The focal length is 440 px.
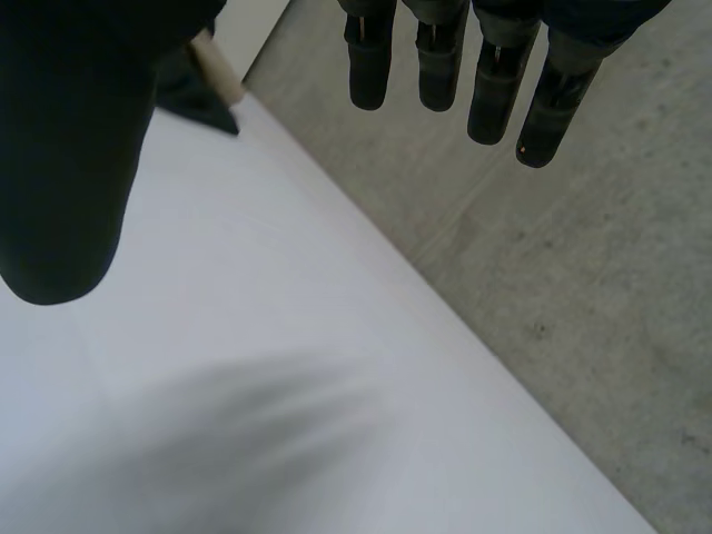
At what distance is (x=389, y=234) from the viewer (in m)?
0.751

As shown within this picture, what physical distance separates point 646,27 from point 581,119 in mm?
132

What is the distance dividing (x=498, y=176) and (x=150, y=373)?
0.565m

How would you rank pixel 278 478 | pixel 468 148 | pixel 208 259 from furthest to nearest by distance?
pixel 468 148
pixel 208 259
pixel 278 478

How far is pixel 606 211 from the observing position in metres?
0.575

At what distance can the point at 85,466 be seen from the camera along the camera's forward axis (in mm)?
180

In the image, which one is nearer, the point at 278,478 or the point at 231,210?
the point at 278,478

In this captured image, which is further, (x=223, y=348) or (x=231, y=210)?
(x=231, y=210)

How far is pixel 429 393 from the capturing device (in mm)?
415

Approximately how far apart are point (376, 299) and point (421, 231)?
0.249 m

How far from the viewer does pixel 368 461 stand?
0.949 feet

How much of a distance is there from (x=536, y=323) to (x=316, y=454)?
45.0cm

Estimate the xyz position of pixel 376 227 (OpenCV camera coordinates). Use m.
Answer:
(0.042, -0.062, 0.763)

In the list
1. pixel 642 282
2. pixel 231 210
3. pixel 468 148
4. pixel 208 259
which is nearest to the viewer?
pixel 208 259

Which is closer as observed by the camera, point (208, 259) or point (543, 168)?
point (208, 259)

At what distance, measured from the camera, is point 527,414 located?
21.47 inches

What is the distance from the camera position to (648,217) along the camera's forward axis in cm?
54.9

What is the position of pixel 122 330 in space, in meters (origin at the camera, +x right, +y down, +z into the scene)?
(-0.128, 0.038, 0.244)

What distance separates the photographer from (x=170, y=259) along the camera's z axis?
1.044 ft

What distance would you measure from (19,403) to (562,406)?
60.6cm

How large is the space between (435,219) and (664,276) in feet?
1.037

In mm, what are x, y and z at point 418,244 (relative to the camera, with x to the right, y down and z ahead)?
(109, -32, 721)

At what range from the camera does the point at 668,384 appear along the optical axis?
52.9 centimetres
